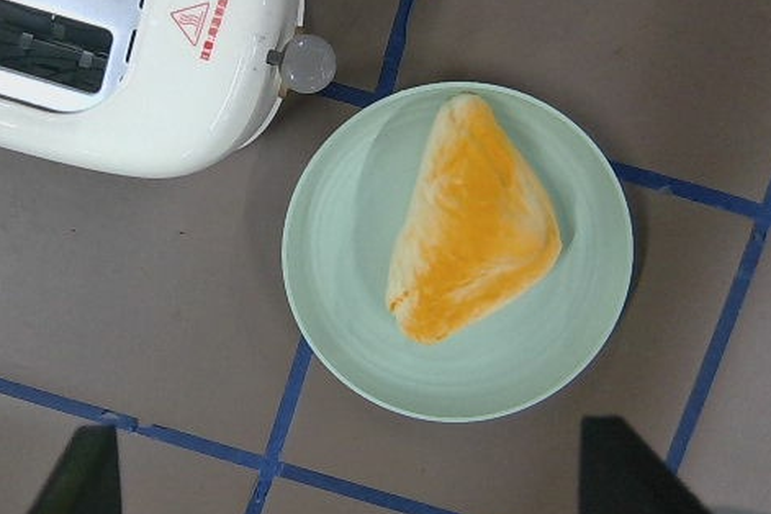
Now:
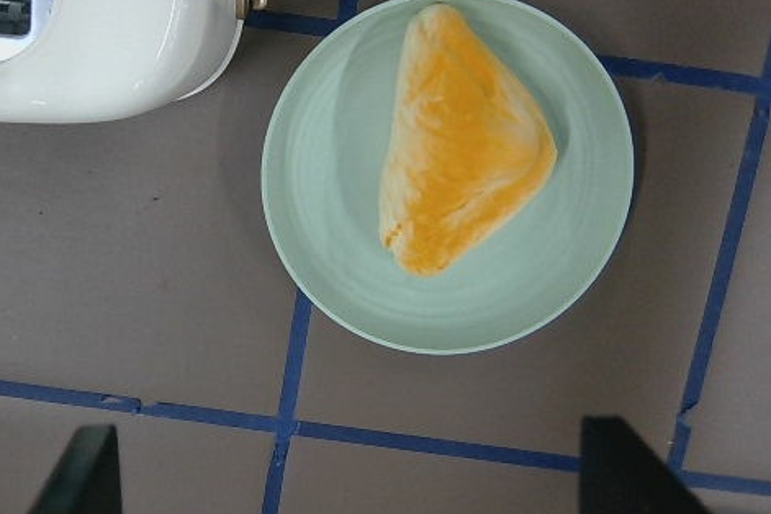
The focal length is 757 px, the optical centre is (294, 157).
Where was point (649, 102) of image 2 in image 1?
[653, 211]
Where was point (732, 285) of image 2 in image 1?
[711, 395]
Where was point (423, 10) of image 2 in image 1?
[455, 98]
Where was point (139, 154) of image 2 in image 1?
[173, 190]
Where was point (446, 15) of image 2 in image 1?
[475, 106]
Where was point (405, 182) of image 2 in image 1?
[416, 254]
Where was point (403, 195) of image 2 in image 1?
[413, 265]
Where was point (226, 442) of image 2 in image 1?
[212, 473]
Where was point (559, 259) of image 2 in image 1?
[550, 346]
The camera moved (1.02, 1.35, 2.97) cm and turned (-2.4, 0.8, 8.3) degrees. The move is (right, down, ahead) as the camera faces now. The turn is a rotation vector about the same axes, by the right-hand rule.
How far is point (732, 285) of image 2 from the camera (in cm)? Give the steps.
In image 1: (711, 395)
Lens distortion: small
Corrected for the turn = (711, 395) rotated by (2.4, -0.8, -8.3) degrees = (720, 299)
Parallax in y = 299 - 285 = 14 px
Pixels from centre = 299 - 157 = 142 px
Depth = (focal length * move down - pixels from centre * move ahead) / parallax = (757 * 1.35 - 142 * 2.97) / 14 = (1021.95 - 421.74) / 14 = 600.21 / 14 = 42.9 cm
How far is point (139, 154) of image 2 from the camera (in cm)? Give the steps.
In image 1: (173, 190)
Lens distortion: small
Corrected for the turn = (173, 190) rotated by (2.4, -0.8, -8.3) degrees = (166, 176)
Parallax in x = 166 - 139 = 27 px
Pixels from centre = 166 - 294 = -128 px
Depth = (focal length * move right - pixels from centre * move ahead) / parallax = (757 * 1.02 - (-128) * 2.97) / 27 = (772.14 - (-380.16)) / 27 = 1152.3 / 27 = 42.7 cm
